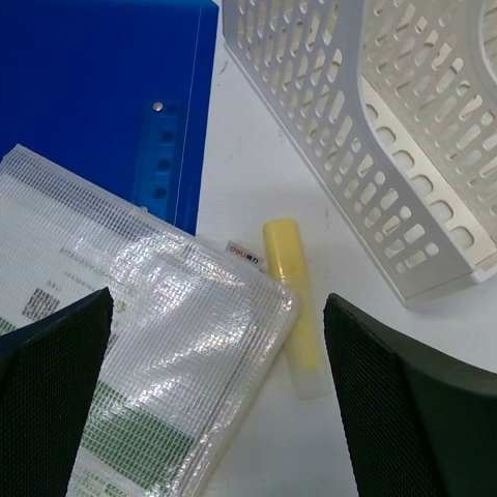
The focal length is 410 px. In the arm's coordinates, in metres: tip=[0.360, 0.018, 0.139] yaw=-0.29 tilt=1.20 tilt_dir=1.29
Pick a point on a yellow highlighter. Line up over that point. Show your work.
Yellow highlighter: pixel (308, 364)
Where the gripper would land: (225, 334)
Offset right in the image ≈ 0.052 m
Offset up in the image ≈ -0.017 m
Image right, in the arm's axes = (cos(yaw), sin(yaw)) = (cos(-0.29), sin(-0.29)) = (0.958, -0.286)
Image up, in the arm's axes = (-sin(yaw), cos(yaw)) = (0.286, 0.958)
Move = offset right × image right + offset up × image up = 0.052 × (0.958, -0.286) + (-0.017) × (0.286, 0.958) = (0.045, -0.031) m
Target = tip + move = (0.360, 0.018) + (0.045, -0.031) = (0.405, -0.013) m
Distance to move = √(0.045² + (-0.031)²) = 0.055 m
Lined up before the move (within 0.02 m)? 0.055 ≥ 0.02, so no
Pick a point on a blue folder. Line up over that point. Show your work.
Blue folder: pixel (95, 83)
Where the gripper would land: (225, 334)
Offset right in the image ≈ -0.106 m
Offset up in the image ≈ 0.193 m
Image right, in the arm's axes = (cos(yaw), sin(yaw)) = (cos(-0.29), sin(-0.29)) = (0.958, -0.286)
Image up, in the arm's axes = (-sin(yaw), cos(yaw)) = (0.286, 0.958)
Move = offset right × image right + offset up × image up = -0.106 × (0.958, -0.286) + 0.193 × (0.286, 0.958) = (-0.046, 0.215) m
Target = tip + move = (0.360, 0.018) + (-0.046, 0.215) = (0.314, 0.233) m
Distance to move = √((-0.046)² + 0.215²) = 0.220 m
Lined up before the move (within 0.02 m)? 0.220 ≥ 0.02, so no
